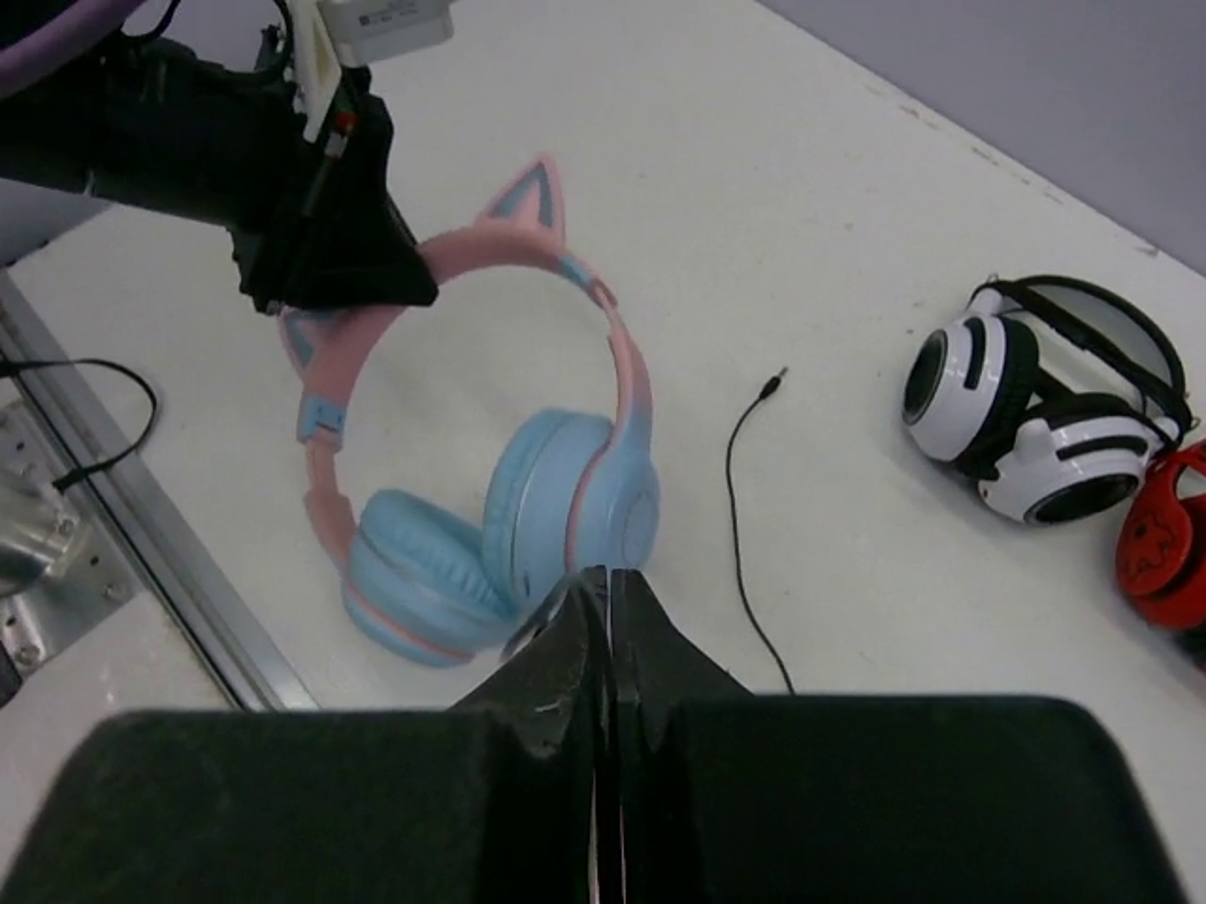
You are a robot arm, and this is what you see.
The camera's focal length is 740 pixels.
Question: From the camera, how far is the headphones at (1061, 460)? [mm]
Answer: 424 millimeters

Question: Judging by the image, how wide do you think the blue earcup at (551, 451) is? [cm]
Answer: 3.3 centimeters

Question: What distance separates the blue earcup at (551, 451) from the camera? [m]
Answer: 0.295 meters

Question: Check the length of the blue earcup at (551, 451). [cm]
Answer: 7.9 centimeters

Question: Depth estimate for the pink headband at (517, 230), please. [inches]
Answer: 13.8 inches

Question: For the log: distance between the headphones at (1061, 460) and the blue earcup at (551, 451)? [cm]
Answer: 31.2 centimeters

